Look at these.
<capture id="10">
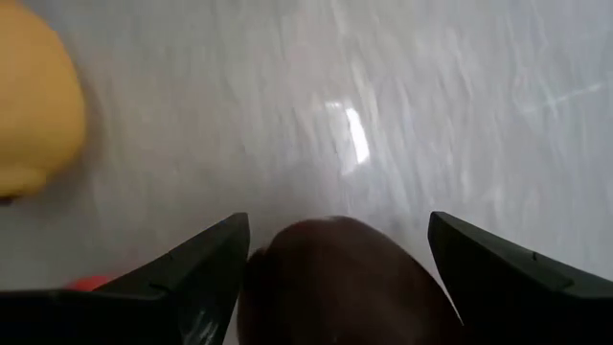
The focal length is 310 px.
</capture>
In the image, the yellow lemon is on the left.
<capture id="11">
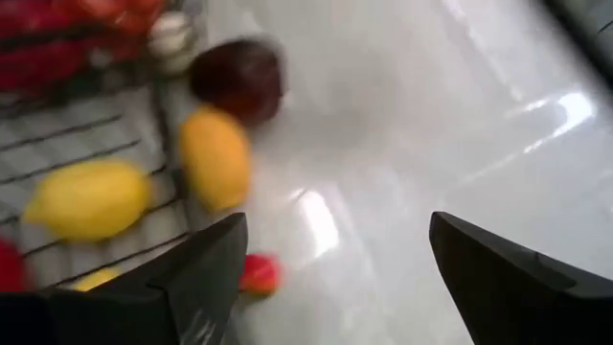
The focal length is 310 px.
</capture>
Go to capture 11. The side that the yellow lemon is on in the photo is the left.
